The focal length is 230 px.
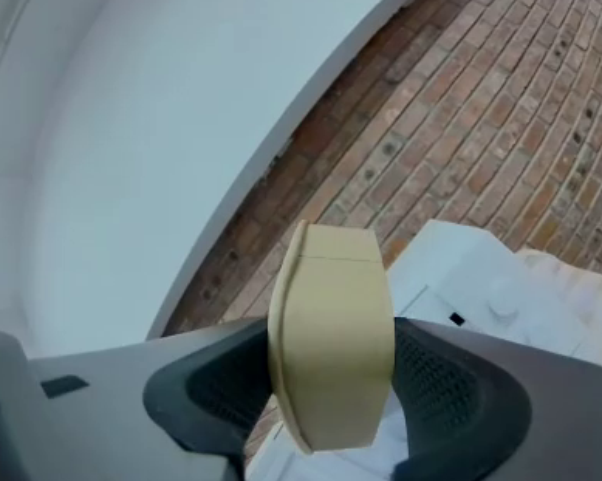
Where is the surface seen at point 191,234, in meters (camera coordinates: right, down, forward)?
(-0.304, -0.012, 0.642)

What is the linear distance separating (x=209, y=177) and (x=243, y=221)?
0.631 ft

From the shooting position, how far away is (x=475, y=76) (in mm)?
434

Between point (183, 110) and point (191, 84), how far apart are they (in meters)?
0.08

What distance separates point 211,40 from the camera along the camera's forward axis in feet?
1.80

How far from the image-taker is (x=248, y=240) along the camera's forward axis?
74.9 centimetres

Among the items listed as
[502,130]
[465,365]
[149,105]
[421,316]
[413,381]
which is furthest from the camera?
[149,105]

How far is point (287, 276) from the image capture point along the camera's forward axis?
0.309ft

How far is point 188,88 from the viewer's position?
59.3 centimetres

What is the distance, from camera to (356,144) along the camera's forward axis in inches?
23.13

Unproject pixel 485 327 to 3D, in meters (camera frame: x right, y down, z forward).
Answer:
(0.221, 0.118, 0.234)

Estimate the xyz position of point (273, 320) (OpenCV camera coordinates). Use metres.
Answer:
(-0.011, 0.029, 0.087)

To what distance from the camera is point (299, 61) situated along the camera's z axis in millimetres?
468

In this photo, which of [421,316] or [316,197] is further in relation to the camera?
[316,197]

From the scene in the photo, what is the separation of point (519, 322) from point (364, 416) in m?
0.27

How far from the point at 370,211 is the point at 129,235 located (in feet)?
2.62

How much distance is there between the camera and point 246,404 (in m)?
0.09

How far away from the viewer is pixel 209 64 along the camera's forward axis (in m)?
0.56

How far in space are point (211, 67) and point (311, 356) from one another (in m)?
0.76

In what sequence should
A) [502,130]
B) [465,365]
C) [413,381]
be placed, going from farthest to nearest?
1. [502,130]
2. [413,381]
3. [465,365]

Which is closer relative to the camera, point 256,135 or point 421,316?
point 421,316

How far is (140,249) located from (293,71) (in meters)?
0.72

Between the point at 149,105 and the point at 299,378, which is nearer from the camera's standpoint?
the point at 299,378
